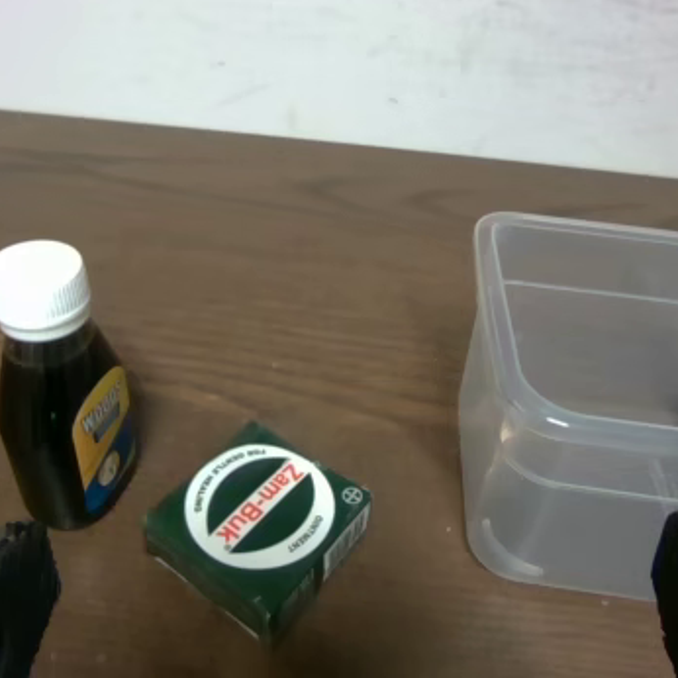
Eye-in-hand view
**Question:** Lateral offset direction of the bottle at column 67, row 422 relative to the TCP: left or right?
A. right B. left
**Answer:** B. left

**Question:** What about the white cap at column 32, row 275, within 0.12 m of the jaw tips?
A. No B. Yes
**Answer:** A. No

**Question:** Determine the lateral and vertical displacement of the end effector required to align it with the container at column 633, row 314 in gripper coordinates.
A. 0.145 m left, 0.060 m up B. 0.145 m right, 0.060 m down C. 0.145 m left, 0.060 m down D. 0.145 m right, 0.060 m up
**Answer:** B. 0.145 m right, 0.060 m down

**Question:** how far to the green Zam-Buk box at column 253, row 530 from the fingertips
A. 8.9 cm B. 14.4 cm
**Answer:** B. 14.4 cm

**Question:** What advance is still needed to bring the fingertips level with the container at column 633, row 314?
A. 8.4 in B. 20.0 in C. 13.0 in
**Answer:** A. 8.4 in

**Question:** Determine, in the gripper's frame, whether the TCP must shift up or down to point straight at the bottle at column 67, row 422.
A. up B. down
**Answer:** B. down

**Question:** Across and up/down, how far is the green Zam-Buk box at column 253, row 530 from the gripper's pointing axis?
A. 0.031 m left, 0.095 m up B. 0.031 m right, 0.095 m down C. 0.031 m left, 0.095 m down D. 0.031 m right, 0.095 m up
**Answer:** C. 0.031 m left, 0.095 m down

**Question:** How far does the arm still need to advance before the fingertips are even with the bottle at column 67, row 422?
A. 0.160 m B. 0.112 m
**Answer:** B. 0.112 m

